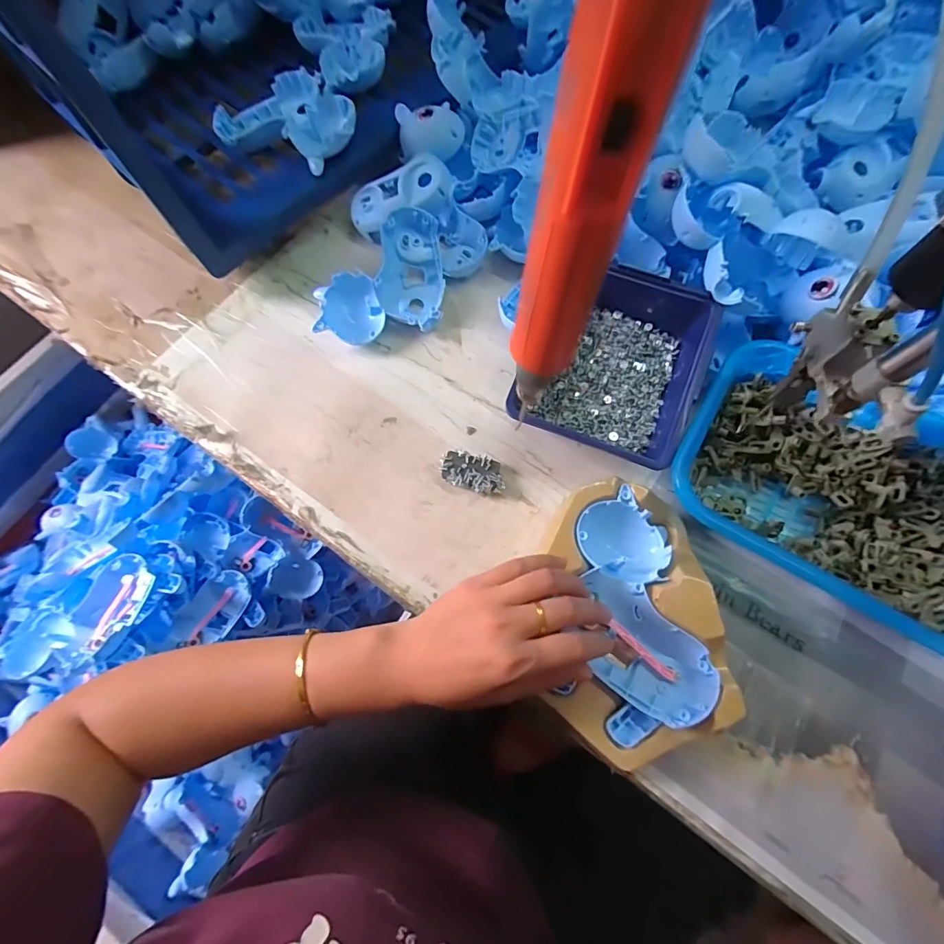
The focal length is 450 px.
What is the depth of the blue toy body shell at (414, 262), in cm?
46.3
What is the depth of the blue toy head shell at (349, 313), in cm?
44.9
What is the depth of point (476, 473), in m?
0.396
